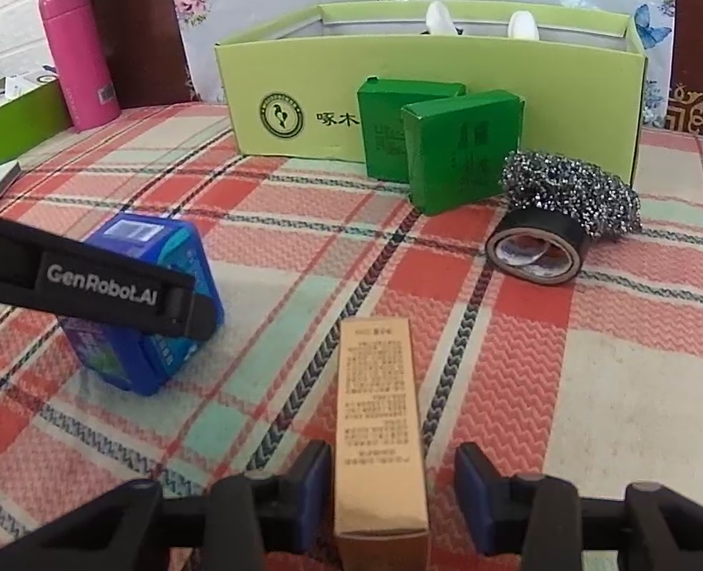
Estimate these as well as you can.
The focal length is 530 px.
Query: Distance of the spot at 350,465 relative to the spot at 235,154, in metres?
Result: 0.312 metres.
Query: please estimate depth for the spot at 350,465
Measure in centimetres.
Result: 13.6 centimetres.
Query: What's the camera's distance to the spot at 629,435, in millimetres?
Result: 163 millimetres.
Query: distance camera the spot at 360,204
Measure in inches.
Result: 12.1 inches.
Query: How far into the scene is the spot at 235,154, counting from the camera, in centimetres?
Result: 39.5 centimetres.
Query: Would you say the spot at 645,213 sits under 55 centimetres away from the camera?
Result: Yes.
